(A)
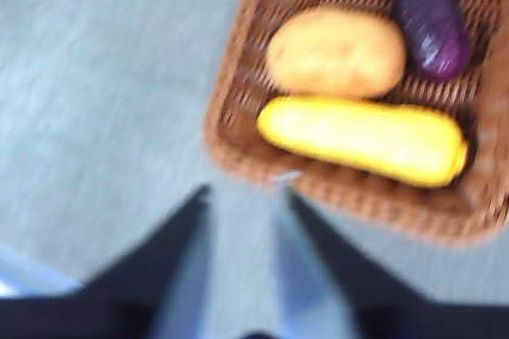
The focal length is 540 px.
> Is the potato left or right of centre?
Right
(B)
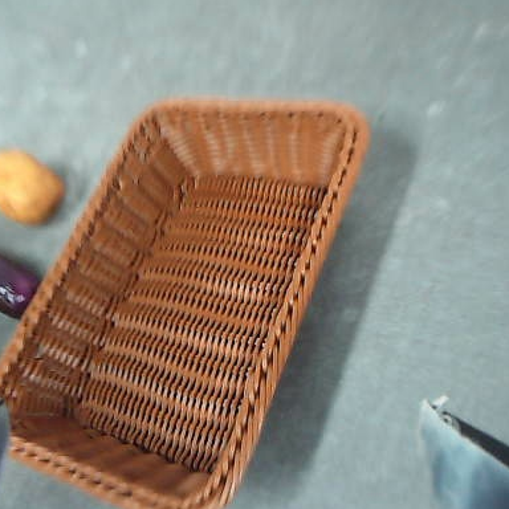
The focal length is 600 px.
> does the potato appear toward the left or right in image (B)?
Left
